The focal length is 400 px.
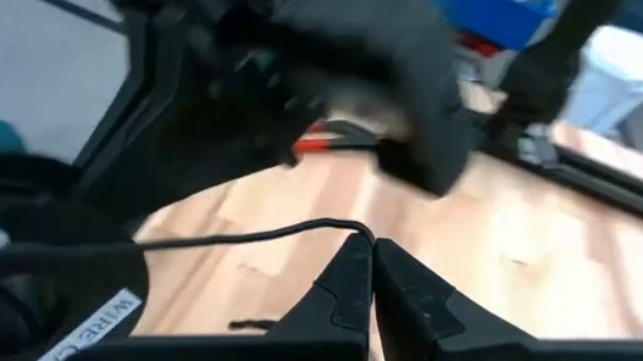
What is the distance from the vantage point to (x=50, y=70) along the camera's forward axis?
1507 millimetres

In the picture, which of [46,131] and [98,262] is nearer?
[98,262]

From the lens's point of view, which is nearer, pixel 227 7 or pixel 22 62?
pixel 227 7

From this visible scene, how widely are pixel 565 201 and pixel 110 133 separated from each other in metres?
0.597

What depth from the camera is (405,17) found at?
73 mm

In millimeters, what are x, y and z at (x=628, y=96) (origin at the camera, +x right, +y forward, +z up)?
(1141, 1416, 311)

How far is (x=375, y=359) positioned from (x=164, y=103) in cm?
30.8

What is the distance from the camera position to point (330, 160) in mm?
492

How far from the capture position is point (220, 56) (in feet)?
0.376

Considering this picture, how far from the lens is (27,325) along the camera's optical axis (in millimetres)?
105

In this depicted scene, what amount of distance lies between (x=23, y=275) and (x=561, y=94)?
0.552 m

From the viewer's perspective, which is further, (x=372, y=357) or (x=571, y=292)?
(x=571, y=292)

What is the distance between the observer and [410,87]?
7.8 centimetres

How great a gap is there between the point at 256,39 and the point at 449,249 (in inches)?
15.13

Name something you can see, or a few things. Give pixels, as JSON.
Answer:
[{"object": "free strand", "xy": [236, 238]}]

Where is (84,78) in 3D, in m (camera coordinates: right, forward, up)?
(-0.896, 1.523, 0.386)

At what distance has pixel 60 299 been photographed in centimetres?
11.0

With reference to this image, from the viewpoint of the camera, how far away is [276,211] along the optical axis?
1.397ft
